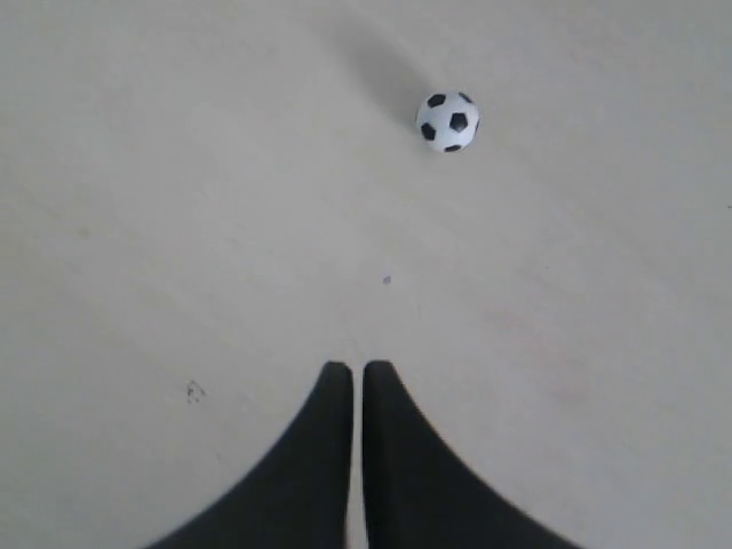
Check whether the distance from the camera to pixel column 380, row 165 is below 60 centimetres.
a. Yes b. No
a
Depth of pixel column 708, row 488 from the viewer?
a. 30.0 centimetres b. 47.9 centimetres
a
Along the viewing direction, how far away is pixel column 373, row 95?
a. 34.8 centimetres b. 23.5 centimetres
a
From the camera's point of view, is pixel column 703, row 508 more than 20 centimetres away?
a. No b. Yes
b
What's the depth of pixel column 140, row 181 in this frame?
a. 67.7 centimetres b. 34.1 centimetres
b
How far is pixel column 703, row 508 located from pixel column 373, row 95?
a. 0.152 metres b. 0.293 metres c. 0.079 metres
b
